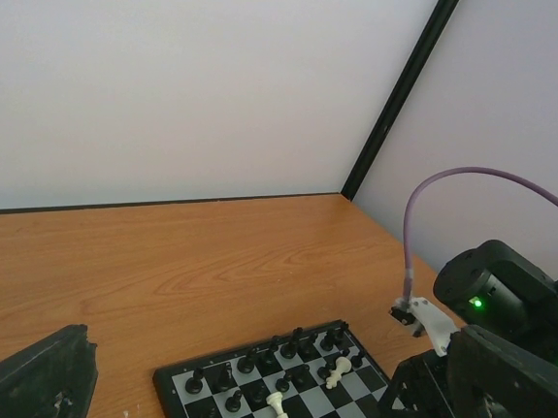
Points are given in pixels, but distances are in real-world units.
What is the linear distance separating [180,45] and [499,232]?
0.71 m

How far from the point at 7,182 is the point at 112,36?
0.26 meters

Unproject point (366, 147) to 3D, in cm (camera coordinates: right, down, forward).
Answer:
(22.6, -15.9, 99.6)

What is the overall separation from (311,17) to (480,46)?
1.269 ft

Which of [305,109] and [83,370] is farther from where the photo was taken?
[305,109]

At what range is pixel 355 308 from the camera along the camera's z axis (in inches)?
24.35

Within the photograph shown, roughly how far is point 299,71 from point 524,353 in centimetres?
70.9

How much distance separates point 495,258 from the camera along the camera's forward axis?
1.014 ft

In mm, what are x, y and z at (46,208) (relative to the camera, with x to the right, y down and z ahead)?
(-357, -2, 566)

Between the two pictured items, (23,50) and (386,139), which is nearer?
(23,50)

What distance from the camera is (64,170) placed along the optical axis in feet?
1.87

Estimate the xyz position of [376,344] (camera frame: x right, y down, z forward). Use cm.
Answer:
(14.4, 20.1, 56.3)

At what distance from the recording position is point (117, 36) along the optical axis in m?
0.50

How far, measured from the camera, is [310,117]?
819mm

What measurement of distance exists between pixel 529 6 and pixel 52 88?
0.84 m

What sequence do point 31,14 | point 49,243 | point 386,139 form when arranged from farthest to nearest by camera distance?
point 386,139, point 49,243, point 31,14

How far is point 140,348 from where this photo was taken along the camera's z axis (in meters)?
0.42

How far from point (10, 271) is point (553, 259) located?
89.0 cm

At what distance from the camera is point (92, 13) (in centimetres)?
47.0

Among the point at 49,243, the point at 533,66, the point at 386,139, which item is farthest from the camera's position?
the point at 386,139

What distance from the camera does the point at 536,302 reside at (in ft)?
1.02

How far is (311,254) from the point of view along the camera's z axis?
2.324ft

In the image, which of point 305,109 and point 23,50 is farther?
point 305,109
